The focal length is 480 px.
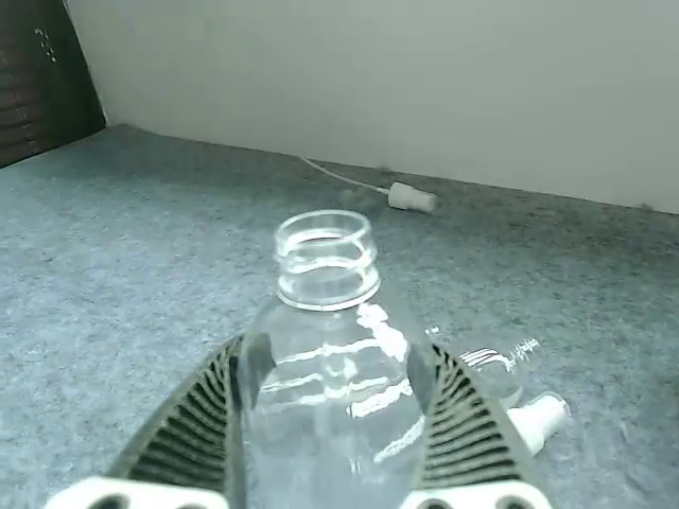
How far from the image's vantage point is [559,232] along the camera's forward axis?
389 millimetres

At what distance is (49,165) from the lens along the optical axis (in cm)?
59.9

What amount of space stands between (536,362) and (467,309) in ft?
0.19

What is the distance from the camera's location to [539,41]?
0.39m

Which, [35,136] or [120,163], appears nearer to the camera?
[120,163]

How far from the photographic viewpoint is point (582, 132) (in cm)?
40.5

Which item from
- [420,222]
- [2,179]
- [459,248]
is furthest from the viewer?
[2,179]

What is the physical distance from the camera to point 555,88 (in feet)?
1.31

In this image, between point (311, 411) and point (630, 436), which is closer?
point (311, 411)

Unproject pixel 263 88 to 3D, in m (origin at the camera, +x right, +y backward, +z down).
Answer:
(-0.100, -0.544, -0.189)

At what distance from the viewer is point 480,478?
81 mm

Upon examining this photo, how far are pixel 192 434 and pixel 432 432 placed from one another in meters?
0.04

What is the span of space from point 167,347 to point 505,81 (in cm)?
34.5

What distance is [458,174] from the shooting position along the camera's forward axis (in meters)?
0.48

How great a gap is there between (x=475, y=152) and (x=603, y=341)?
0.23 metres

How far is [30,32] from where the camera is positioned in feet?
1.99

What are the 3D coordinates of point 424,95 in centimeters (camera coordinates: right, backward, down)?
(7.0, -45.6, -15.2)

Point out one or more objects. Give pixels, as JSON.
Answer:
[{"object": "clear bottle", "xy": [324, 351]}]
